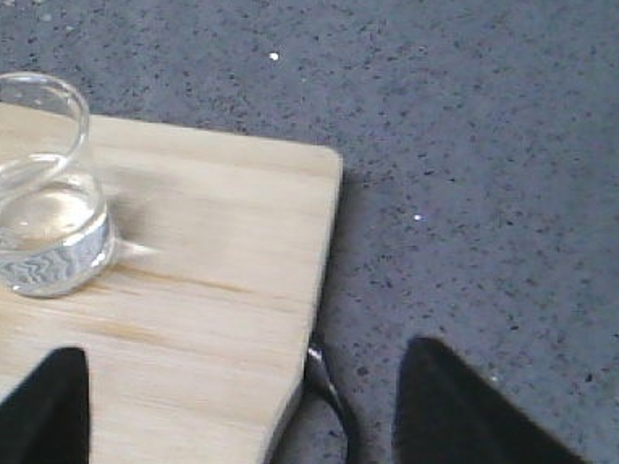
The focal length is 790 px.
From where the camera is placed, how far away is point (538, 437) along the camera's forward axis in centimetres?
9.1

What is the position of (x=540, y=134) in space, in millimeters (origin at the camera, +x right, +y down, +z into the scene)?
(97, -41, 341)

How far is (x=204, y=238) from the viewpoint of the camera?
0.917ft

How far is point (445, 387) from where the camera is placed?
0.328 feet

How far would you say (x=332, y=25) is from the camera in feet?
1.263

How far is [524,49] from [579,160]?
7.2cm

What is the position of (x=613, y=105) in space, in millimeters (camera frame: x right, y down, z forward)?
(131, -55, 352)

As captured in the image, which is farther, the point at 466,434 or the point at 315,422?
the point at 315,422

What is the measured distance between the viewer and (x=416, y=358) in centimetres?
11.0

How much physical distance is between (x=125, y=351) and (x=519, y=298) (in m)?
0.139

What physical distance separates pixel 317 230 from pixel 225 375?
0.064 meters

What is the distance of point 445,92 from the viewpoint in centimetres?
35.6

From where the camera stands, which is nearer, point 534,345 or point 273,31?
point 534,345

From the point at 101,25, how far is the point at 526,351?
25.0cm

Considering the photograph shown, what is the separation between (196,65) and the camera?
0.365 metres

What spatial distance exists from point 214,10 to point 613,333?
0.775 feet

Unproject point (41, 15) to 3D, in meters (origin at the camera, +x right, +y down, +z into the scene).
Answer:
(-0.135, -0.109, 0.387)

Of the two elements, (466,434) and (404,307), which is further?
(404,307)

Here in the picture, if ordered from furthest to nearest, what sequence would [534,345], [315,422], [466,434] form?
1. [534,345]
2. [315,422]
3. [466,434]

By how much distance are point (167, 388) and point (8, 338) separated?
56 millimetres

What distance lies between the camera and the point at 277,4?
0.395 m

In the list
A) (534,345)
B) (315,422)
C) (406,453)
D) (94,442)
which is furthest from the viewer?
(534,345)

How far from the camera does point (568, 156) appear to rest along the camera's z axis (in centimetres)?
33.4
